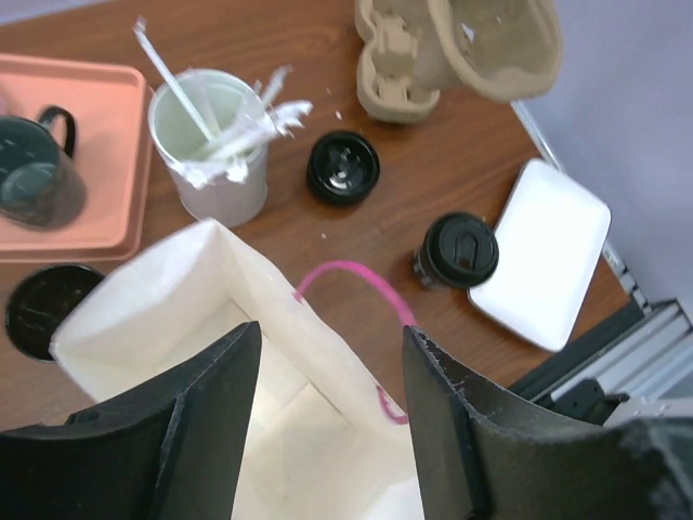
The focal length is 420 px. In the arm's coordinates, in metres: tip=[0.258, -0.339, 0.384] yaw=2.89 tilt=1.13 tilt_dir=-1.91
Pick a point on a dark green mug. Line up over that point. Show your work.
Dark green mug: at (41, 189)
Where the gripper would land: (281, 368)
Offset right in the picture ≈ -0.233 m
Offset up in the picture ≈ 0.154 m
Picture right, in the arm's axes = (cos(yaw), sin(yaw)) = (cos(2.89), sin(2.89)) = (-0.969, 0.249)
Picture up, in the arm's axes = (-sin(yaw), cos(yaw)) = (-0.249, -0.969)
Move = offset right × picture right + offset up × picture up = -0.233 × (-0.969, 0.249) + 0.154 × (-0.249, -0.969) = (0.187, -0.207) m
Goal = tip + move = (0.258, -0.339) + (0.187, -0.207) = (0.445, -0.546) m
Length of the move = √(0.187² + (-0.207)²) = 0.279 m
Lined up before the move (within 0.02 m)? 0.279 ≥ 0.02, so no
